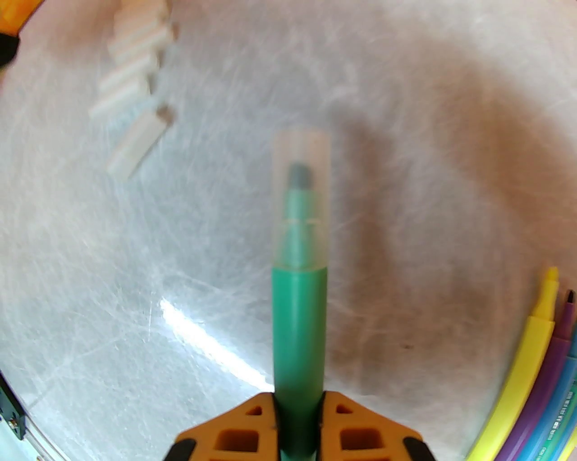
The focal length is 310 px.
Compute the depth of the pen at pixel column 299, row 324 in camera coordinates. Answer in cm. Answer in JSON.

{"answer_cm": 7.3}

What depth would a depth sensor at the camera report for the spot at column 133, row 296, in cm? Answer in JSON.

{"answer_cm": 13.4}

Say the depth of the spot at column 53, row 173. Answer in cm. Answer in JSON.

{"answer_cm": 14.1}

